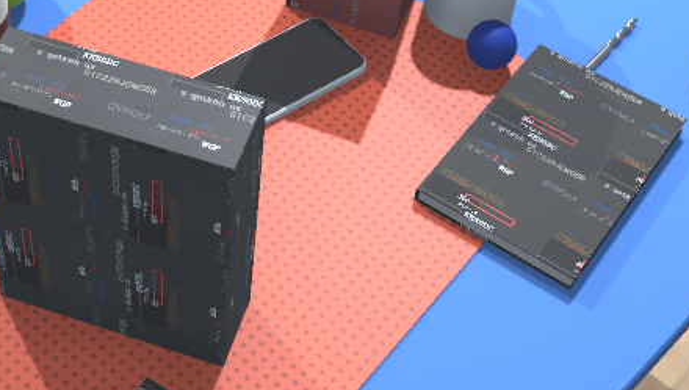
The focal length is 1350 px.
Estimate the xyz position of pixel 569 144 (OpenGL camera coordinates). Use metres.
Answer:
(0.168, 0.038, -1.034)

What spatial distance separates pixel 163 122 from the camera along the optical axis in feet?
2.46

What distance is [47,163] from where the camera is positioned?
2.562 ft

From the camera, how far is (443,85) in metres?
1.08

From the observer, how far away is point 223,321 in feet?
2.81

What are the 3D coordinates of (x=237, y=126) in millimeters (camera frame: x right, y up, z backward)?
(-60, 39, -755)

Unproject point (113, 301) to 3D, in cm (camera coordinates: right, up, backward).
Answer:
(-15.1, -7.0, -87.7)

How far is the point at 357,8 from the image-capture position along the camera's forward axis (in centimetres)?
108.9

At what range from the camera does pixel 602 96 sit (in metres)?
1.07

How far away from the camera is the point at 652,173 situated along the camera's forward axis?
3.416 feet

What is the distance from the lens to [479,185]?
39.40 inches

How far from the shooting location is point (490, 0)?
1078mm
